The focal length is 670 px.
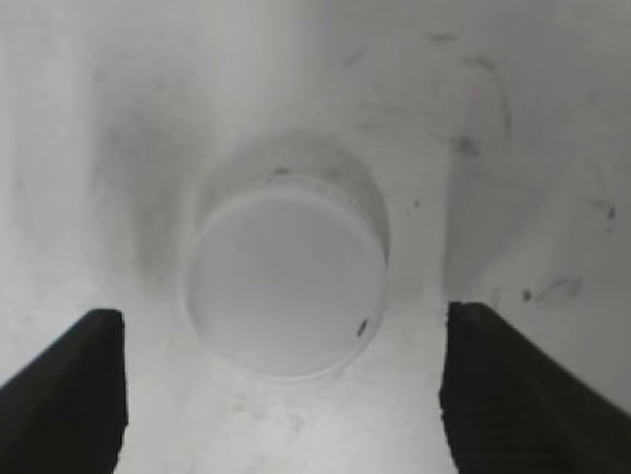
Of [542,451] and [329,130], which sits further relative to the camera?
[329,130]

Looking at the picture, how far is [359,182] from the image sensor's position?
122 millimetres

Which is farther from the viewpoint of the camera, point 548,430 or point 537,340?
point 537,340

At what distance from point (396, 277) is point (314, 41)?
0.046 m

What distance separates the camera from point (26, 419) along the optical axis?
0.082m

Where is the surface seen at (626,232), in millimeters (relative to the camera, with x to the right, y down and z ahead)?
(55, -1, 122)

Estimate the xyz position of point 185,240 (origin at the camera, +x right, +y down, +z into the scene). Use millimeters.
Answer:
(-25, 1, 128)

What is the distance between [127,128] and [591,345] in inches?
3.74

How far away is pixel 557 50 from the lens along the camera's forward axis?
0.369ft

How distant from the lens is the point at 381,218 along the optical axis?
4.87 inches

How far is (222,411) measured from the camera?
0.139m

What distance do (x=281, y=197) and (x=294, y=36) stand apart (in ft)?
0.094

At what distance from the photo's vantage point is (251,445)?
0.141m

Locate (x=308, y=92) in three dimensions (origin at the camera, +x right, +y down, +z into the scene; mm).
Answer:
(-1, -25, 117)

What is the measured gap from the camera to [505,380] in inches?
3.69

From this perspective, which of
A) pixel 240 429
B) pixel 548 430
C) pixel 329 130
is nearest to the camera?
pixel 548 430

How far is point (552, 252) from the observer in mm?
124

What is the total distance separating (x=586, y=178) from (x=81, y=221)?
0.093m

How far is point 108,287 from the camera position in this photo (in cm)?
13.2

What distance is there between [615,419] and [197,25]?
0.087 meters

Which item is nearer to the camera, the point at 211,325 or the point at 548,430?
the point at 548,430

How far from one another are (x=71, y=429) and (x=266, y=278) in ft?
0.152

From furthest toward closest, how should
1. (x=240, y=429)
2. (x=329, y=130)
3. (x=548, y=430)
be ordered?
1. (x=240, y=429)
2. (x=329, y=130)
3. (x=548, y=430)
